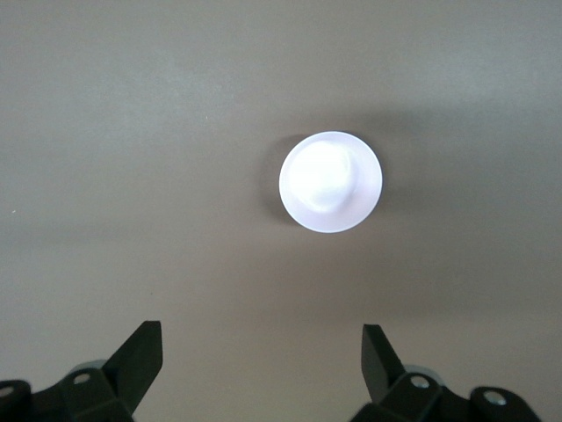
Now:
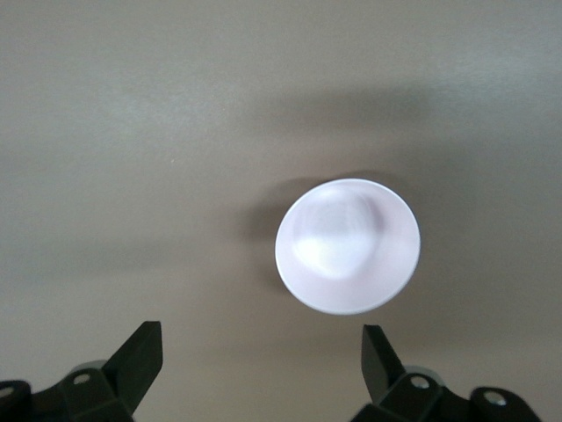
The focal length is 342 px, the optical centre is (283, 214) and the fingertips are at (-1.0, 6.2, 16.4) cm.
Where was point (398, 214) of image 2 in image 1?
[368, 163]
